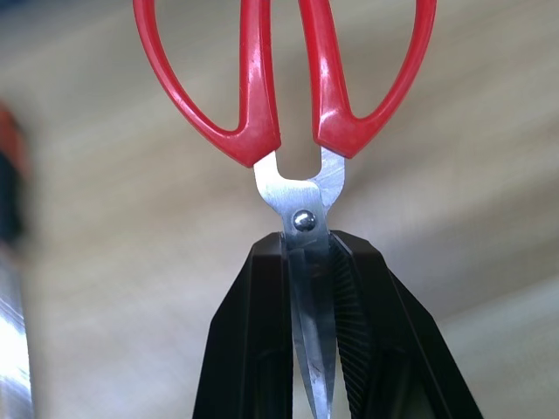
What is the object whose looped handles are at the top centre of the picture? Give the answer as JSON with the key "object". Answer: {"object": "scissors"}
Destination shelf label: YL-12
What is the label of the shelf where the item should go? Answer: The item should go to the shelf labelled YL-12.
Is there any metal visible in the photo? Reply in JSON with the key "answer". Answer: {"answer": "yes"}
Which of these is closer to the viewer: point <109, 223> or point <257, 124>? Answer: point <257, 124>
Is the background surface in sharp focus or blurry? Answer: The background surface is blurry.
